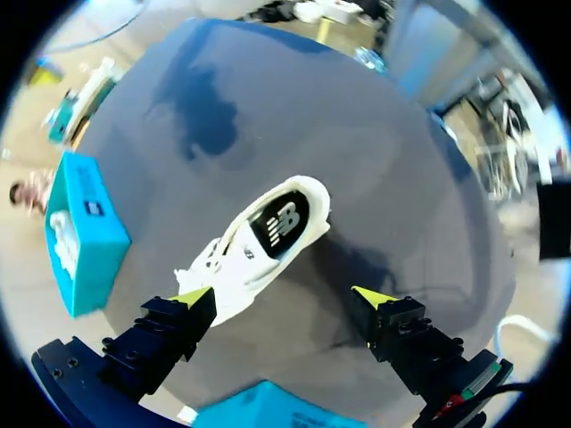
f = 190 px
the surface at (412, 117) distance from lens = 28 cm
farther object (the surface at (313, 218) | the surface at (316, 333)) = the surface at (316, 333)
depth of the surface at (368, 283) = 27 cm
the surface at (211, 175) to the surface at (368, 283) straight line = 32 cm
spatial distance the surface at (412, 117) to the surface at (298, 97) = 24 cm
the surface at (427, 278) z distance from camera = 26 cm
